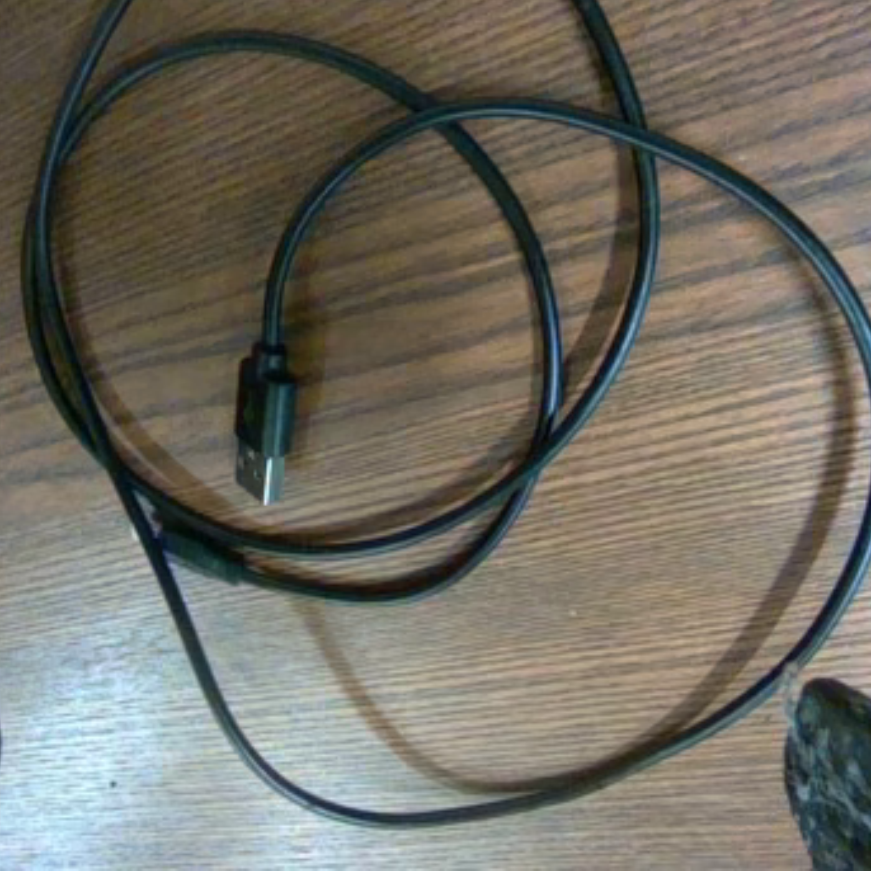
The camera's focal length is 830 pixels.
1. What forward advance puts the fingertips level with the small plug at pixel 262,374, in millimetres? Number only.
85
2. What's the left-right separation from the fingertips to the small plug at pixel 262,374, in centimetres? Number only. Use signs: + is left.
+2.8
